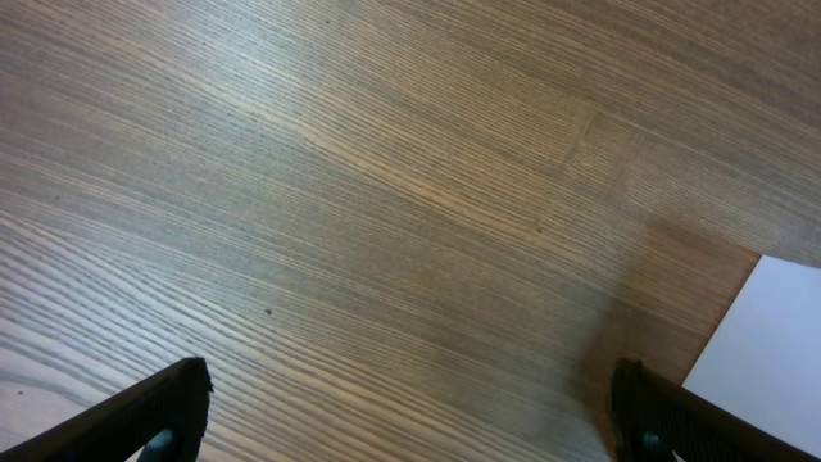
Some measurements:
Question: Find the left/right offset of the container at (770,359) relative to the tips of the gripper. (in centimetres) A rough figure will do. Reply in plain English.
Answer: Looks like 25 centimeters to the right.

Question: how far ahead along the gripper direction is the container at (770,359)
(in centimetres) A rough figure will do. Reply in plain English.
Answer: Estimated 15 centimeters.

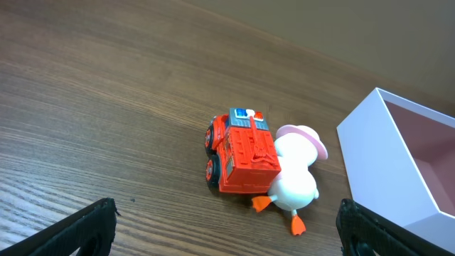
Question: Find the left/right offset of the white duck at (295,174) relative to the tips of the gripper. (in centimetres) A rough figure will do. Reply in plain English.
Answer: Looks like 7 centimeters to the right.

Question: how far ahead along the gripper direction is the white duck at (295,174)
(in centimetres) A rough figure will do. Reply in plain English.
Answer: Estimated 12 centimeters.

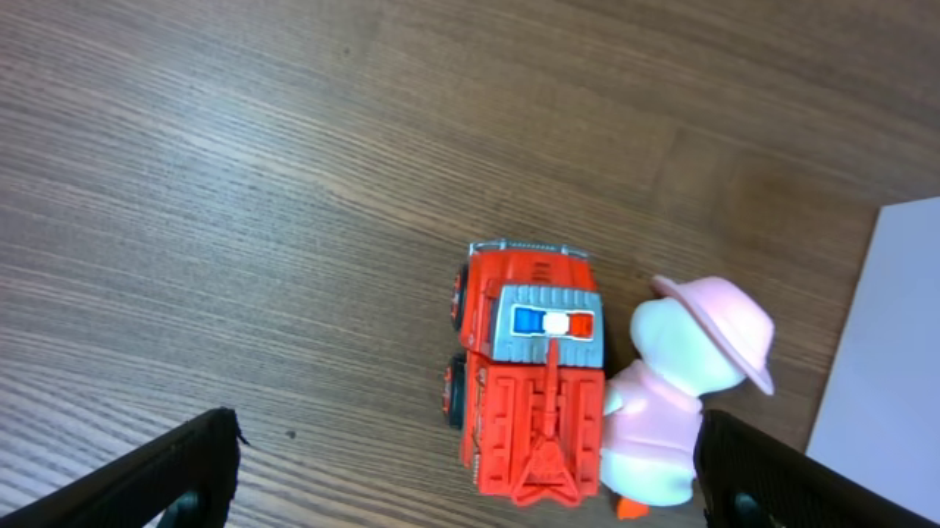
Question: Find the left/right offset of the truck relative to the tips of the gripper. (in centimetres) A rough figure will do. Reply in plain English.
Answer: Looks like 2 centimeters to the right.

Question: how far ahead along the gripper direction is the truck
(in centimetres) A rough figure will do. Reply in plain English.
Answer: Estimated 7 centimeters.

